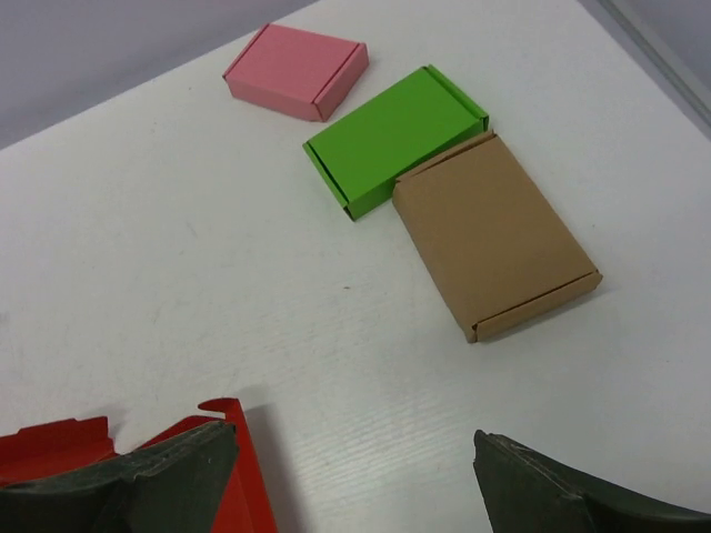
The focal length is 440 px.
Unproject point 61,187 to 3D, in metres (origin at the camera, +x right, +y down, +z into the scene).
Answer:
(-0.315, -0.084, 0.467)

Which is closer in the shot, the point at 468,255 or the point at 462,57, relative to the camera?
the point at 468,255

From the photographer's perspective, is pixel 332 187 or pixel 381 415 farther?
pixel 332 187

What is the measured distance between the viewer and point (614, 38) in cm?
34.8

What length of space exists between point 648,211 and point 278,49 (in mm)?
348

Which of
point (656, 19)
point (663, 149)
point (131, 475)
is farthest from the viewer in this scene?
point (656, 19)

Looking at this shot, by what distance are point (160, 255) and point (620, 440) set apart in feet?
1.200

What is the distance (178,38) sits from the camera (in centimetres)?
53.6

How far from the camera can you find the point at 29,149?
512mm

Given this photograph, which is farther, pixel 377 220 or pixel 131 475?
pixel 377 220

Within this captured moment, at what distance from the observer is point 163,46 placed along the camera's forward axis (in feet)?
1.770

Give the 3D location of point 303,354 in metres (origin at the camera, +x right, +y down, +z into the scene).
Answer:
(-0.035, 0.064, 0.310)

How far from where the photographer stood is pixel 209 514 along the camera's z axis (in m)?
0.110

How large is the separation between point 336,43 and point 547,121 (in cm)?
20.3

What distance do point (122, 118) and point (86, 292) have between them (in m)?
0.212

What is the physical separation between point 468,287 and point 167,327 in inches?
9.43

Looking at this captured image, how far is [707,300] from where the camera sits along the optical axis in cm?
25.2

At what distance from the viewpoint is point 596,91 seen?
1.082 ft

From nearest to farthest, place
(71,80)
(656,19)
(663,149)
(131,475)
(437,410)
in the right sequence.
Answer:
(131,475)
(437,410)
(663,149)
(656,19)
(71,80)

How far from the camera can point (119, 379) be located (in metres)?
0.345

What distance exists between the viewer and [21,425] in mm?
353

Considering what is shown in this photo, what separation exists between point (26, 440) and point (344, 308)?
0.232 m

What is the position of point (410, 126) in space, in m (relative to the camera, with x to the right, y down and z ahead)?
(0.044, -0.106, 0.334)
